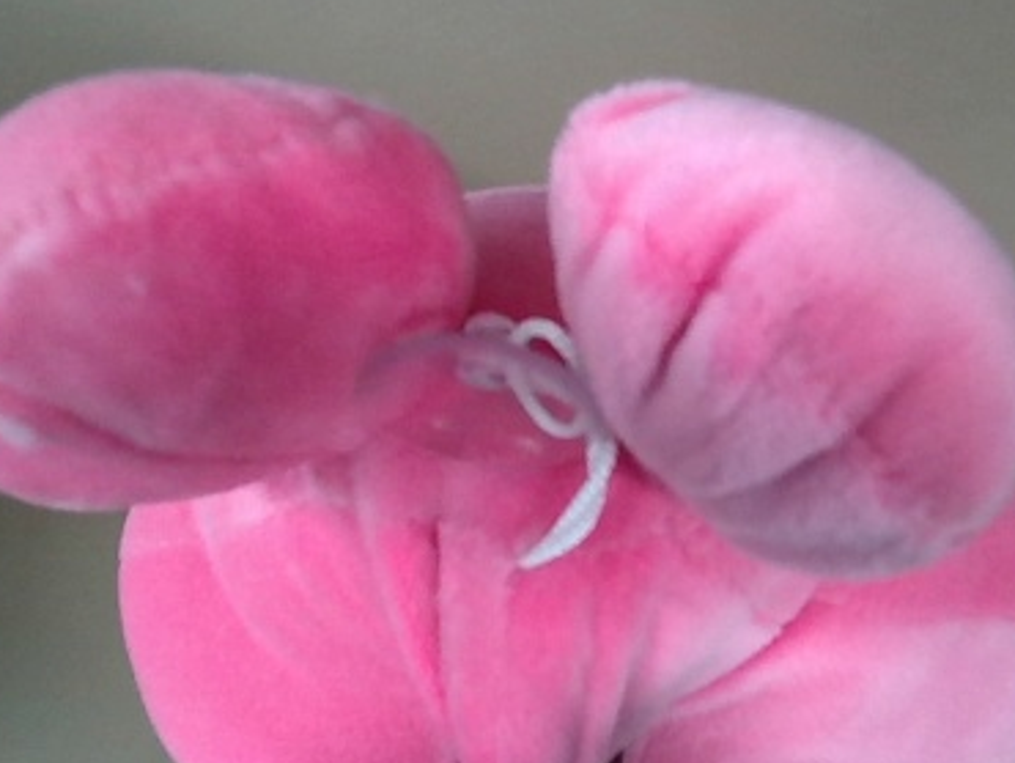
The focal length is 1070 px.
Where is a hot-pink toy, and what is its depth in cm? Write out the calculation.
Position in the image: (517, 487)
Endpoints: (155, 722), (915, 167)
Span in pixels = √((915 - 155)² + (722 - 167)²) = 941 px
True span ≈ 14.6 cm
Distance from the camera = focal length · true span / span in pixels = 1070 · 14.6 / 941 = 16.6 cm
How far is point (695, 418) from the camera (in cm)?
13.3
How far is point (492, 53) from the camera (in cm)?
36.0
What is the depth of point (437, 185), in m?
0.153
